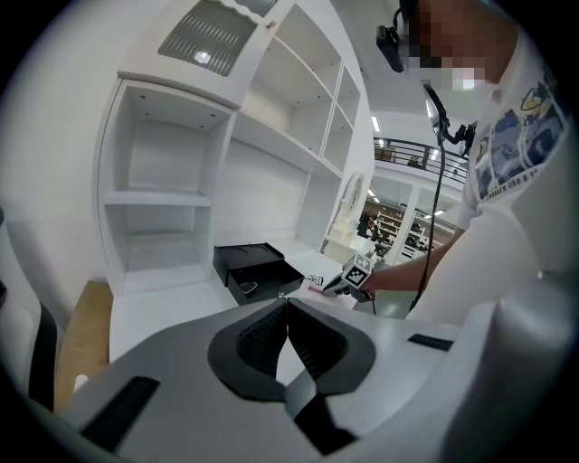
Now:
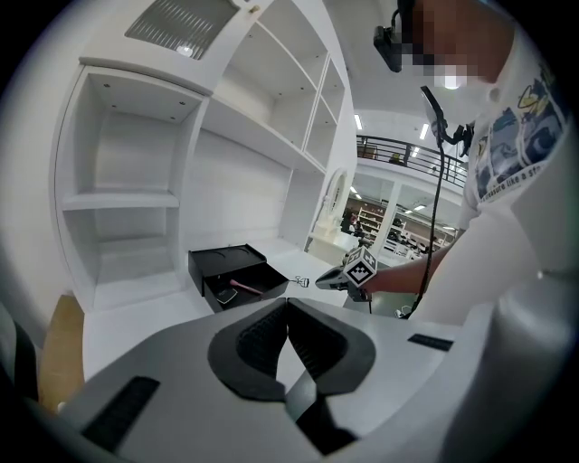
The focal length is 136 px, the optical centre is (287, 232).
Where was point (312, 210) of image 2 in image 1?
[329, 212]
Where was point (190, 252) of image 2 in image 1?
[216, 247]
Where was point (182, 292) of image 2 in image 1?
[207, 282]
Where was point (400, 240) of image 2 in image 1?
[418, 247]
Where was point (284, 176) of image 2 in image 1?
[302, 180]
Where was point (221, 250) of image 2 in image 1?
[243, 247]
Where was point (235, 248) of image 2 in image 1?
[256, 245]
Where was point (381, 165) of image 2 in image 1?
[399, 168]
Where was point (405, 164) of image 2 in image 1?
[424, 167]
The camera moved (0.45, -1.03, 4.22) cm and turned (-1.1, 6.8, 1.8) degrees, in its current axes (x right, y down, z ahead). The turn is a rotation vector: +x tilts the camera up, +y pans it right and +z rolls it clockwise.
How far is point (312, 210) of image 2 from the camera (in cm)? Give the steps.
Same point in image 1: (329, 212)
Lens distortion: small
Corrected for the turn = (329, 212) rotated by (1.1, -6.8, -1.8) degrees = (311, 209)
Parallax in x = 311 - 312 = -1 px, too small to triangulate
Estimated depth: about 84.2 cm
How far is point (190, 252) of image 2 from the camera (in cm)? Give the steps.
Same point in image 1: (216, 247)
Lens distortion: too large to triangulate
Estimated depth: about 38.3 cm
